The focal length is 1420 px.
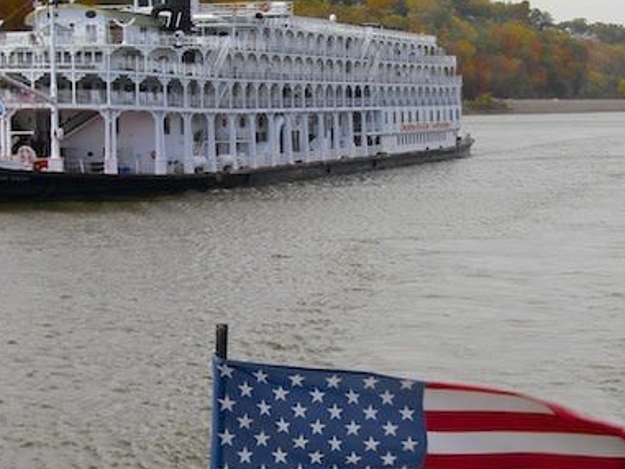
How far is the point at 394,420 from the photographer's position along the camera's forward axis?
736 centimetres

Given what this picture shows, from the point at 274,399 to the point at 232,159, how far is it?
59.2 metres

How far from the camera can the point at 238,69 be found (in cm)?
6860

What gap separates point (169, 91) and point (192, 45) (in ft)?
9.70

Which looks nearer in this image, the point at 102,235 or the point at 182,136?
the point at 102,235

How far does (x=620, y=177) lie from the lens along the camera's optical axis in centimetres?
7455

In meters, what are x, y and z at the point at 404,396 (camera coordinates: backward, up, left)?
(-7.34, -0.84, -0.48)

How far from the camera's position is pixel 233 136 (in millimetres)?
67329

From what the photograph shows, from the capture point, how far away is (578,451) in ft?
25.1

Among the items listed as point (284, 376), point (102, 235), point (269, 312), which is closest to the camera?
point (284, 376)

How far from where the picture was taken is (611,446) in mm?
7707

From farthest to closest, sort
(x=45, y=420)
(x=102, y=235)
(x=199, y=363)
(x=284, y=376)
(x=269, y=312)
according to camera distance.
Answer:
(x=102, y=235), (x=269, y=312), (x=199, y=363), (x=45, y=420), (x=284, y=376)

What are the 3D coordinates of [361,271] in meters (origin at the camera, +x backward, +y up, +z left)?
(-36.39, -0.95, -1.27)

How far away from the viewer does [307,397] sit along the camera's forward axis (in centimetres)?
733

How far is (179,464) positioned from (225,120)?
52403mm

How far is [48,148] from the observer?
197ft

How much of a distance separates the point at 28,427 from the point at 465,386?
45.1ft

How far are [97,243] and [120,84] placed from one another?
1881 cm

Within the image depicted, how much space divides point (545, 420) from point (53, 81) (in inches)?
2019

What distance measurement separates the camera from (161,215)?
51.9m

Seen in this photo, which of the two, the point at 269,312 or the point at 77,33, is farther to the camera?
the point at 77,33

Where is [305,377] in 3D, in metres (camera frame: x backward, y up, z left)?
(-7.28, -0.74, 0.03)

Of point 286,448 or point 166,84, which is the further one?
point 166,84
